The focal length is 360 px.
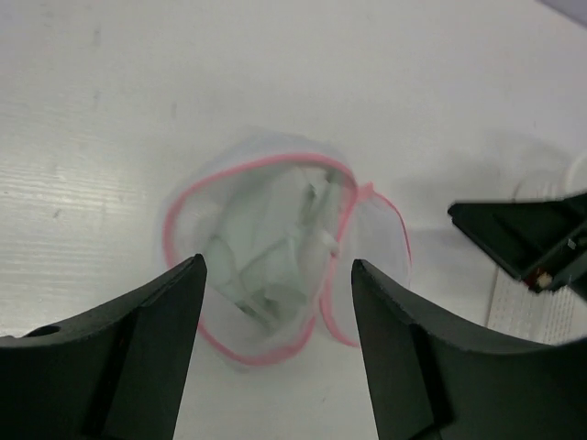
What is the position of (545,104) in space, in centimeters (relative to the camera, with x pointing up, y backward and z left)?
(18.4, -55.5, -39.6)

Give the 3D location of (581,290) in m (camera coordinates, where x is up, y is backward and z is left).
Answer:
(-0.052, -0.272, -0.222)

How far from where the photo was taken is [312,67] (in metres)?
0.39

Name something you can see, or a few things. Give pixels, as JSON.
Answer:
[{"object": "pale mint bra", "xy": [266, 261]}]

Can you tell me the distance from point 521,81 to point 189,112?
498 millimetres

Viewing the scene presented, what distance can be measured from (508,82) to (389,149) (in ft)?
0.83

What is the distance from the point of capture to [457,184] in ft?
1.54

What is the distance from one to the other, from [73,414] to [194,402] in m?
0.30

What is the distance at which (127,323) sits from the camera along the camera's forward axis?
8.2 cm

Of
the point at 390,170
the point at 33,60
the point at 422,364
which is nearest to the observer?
the point at 422,364

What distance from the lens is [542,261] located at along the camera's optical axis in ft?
0.85

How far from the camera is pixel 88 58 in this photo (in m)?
0.31

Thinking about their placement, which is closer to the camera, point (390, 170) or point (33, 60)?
point (33, 60)

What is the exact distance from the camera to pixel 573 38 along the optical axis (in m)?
0.59

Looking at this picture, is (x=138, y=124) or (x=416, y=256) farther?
(x=416, y=256)

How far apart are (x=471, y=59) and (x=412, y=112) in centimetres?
14.4

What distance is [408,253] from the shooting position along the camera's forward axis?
1.417 feet

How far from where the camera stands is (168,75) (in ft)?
1.09
